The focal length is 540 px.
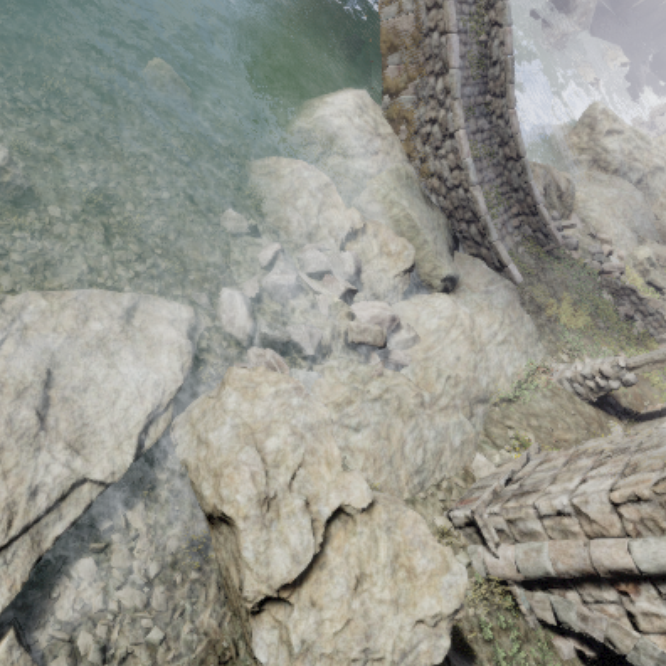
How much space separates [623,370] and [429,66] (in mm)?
8174

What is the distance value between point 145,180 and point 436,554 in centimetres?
761

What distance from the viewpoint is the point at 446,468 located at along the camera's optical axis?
973 cm

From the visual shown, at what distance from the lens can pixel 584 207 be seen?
69.3 feet

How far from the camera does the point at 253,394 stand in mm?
6692

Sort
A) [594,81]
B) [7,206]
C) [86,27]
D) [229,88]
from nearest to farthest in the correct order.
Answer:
[7,206] → [86,27] → [229,88] → [594,81]

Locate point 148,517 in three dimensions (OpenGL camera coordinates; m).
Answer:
(-2.25, -2.22, -6.35)

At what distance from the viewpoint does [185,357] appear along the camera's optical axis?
7.46 meters

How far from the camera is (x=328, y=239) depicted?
1115cm

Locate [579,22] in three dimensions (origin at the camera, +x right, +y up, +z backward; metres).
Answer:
(20.13, 26.00, -47.10)

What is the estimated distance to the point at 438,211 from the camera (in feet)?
46.0

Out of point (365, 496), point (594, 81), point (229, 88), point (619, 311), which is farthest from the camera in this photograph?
point (594, 81)

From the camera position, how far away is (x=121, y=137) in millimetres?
9513

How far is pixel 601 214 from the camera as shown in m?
21.3

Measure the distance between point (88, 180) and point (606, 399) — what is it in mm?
12070

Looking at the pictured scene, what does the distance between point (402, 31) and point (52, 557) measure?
1332 cm

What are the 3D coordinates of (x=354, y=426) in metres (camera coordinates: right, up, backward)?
(0.27, -1.47, -8.77)

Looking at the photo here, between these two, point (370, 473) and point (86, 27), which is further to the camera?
point (86, 27)

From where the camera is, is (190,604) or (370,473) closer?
(190,604)

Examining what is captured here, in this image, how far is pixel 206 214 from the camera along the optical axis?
32.5ft

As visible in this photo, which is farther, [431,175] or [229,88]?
[431,175]

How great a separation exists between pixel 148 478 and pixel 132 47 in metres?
9.23

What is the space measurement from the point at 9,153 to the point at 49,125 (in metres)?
1.59
